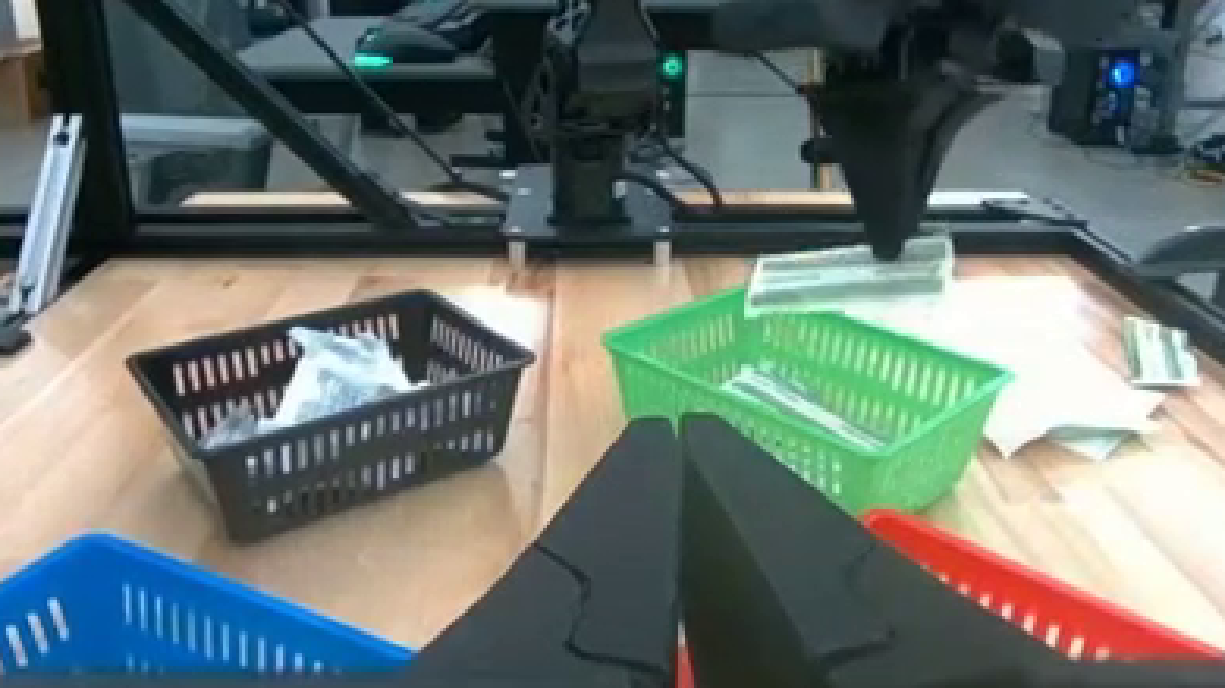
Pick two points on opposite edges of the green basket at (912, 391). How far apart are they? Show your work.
Physical size ≈ 16.9 cm
Edge pixels: (614, 332), (970, 455)
Size in pixels = √((970 − 614)² + (455 − 332)²) = 377 px
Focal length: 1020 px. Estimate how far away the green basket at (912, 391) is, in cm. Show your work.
Distance = focal length × physical size / size in pixels = 1020 × 16.9 / 377 = 45.7 cm
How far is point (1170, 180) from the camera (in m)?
3.573
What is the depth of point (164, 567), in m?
0.312
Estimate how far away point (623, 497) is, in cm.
8.2
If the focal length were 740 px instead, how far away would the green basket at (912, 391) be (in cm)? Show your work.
Distance = focal length × physical size / size in pixels = 740 × 16.9 / 377 = 33.2 cm
